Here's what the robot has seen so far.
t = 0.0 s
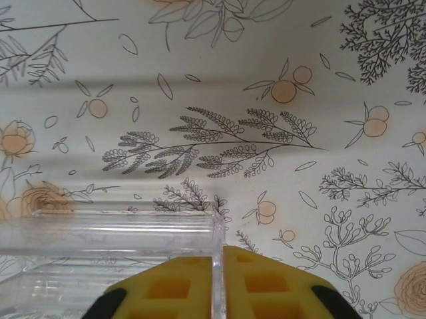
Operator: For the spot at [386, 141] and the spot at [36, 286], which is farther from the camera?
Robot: the spot at [36, 286]
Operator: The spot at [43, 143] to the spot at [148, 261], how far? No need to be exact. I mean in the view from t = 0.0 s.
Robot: around 3 inches
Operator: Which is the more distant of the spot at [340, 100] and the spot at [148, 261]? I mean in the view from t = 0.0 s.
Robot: the spot at [148, 261]
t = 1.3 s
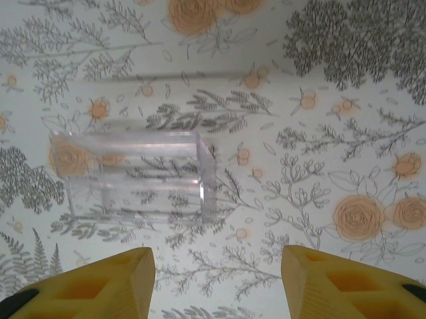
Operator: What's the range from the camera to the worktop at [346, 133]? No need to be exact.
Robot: around 8 inches
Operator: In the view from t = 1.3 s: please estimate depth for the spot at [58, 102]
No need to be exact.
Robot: around 9 inches
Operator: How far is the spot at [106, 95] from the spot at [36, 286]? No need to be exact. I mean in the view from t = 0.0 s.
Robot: around 5 inches
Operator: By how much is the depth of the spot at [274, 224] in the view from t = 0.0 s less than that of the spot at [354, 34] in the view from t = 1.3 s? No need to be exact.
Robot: 2 inches
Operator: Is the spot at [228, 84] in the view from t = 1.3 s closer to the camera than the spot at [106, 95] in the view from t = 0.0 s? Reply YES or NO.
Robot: NO
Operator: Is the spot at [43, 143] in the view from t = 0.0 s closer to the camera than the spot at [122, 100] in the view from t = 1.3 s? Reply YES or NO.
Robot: YES
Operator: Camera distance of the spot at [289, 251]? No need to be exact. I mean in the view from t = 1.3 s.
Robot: around 3 inches
